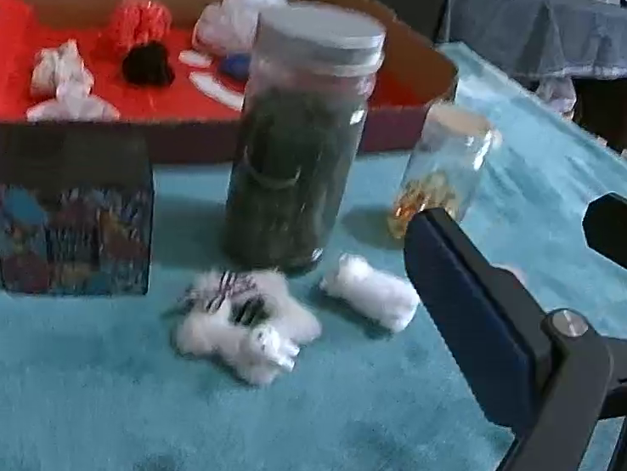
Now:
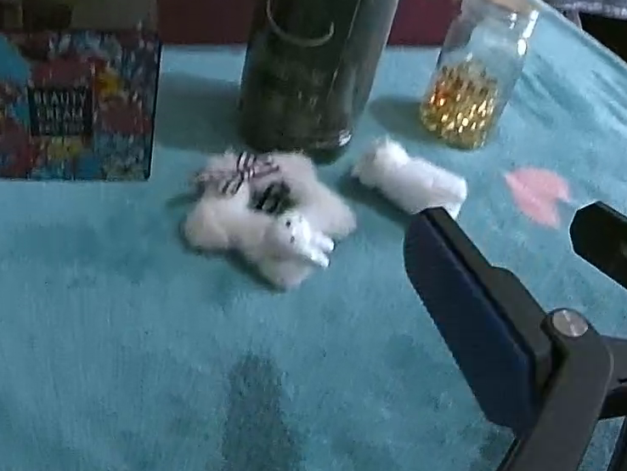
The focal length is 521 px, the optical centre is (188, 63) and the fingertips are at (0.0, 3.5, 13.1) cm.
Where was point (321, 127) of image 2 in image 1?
[294, 247]
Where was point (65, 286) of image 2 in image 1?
[79, 385]
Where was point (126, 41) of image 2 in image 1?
[125, 193]
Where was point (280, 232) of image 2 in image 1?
[253, 343]
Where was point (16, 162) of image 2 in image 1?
[35, 283]
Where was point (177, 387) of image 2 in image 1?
[170, 462]
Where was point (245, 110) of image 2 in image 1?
[229, 230]
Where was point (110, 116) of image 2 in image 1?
[113, 247]
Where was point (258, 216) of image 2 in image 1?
[236, 328]
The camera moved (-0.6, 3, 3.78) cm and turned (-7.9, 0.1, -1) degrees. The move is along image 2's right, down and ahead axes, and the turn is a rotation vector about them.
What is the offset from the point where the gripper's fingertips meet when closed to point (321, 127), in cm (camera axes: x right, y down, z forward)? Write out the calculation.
Same point in image 1: (294, 247)
Lens distortion: too large to triangulate
Depth by eye ~ 21.0 cm
Right of the camera ~ 5.5 cm
Down from the camera ~ 2.7 cm
From the fingertips = (right, down, depth) - fingertips = (5.5, 2.7, 21.0) - (0.0, 3.5, 13.1) = (5.5, -0.8, 7.9) cm
Would closing now pinch that exact spot? no
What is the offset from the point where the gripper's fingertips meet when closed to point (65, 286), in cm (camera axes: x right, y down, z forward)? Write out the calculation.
Same point in image 1: (79, 385)
Lens distortion: too large to triangulate
Depth by eye ~ 15.2 cm
Right of the camera ~ -3.9 cm
Down from the camera ~ 7.1 cm
From the fingertips = (right, down, depth) - fingertips = (-3.9, 7.1, 15.2) - (0.0, 3.5, 13.1) = (-3.9, 3.6, 2.1) cm
Would closing now pinch that exact spot? no
